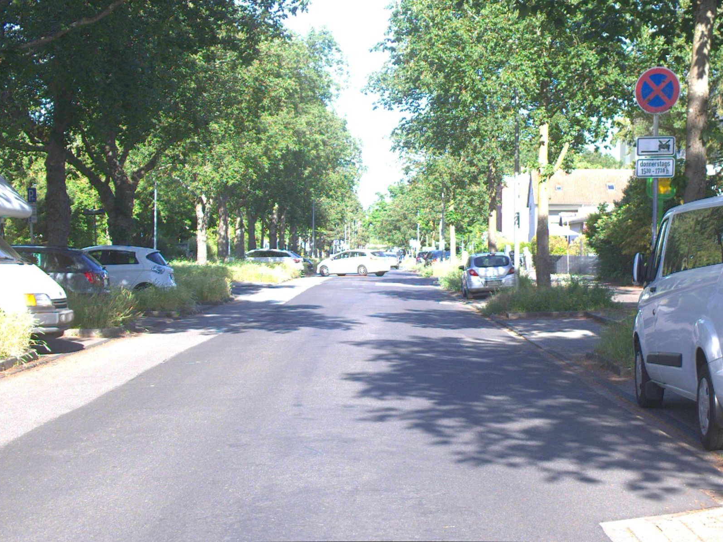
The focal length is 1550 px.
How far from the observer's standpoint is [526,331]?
1222 inches

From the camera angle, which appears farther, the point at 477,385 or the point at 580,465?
the point at 477,385

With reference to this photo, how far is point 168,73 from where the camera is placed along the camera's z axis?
3134 centimetres

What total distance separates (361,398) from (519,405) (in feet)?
5.35

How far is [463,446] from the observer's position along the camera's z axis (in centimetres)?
1204

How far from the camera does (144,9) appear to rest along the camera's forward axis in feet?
94.2

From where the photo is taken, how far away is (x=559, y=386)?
18.4 m

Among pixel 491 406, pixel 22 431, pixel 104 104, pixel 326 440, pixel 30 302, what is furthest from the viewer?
pixel 104 104

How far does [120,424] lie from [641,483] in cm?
512

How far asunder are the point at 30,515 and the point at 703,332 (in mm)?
5922

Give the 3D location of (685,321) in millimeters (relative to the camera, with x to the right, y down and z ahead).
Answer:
(2776, 435, 13252)

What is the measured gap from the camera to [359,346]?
24.4 metres

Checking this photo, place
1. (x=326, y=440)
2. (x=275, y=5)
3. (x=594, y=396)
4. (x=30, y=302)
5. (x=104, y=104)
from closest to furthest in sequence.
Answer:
(x=326, y=440) < (x=594, y=396) < (x=30, y=302) < (x=275, y=5) < (x=104, y=104)

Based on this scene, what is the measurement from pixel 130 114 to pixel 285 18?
764 cm

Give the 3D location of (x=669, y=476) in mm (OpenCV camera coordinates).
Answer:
(2170, 1444, 10902)

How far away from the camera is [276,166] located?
239ft

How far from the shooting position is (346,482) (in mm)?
10171

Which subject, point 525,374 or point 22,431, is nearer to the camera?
point 22,431

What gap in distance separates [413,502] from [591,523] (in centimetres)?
110

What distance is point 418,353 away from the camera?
23186 millimetres

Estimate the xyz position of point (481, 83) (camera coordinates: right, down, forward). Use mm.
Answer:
(2828, -4409, 36560)

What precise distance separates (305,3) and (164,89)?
9.48 meters

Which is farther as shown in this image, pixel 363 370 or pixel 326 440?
pixel 363 370
